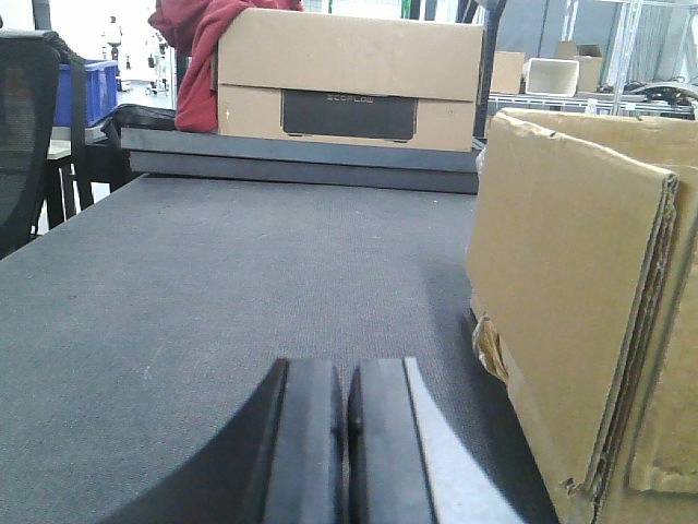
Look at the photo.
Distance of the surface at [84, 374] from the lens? It's about 39.3 cm away.
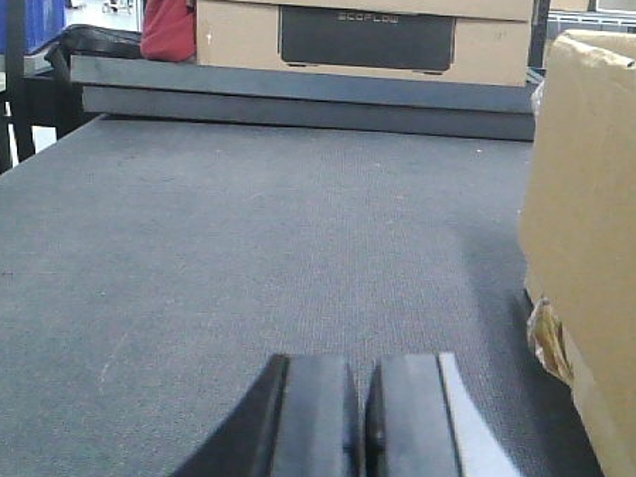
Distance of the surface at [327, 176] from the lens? It's about 77.9 cm away.
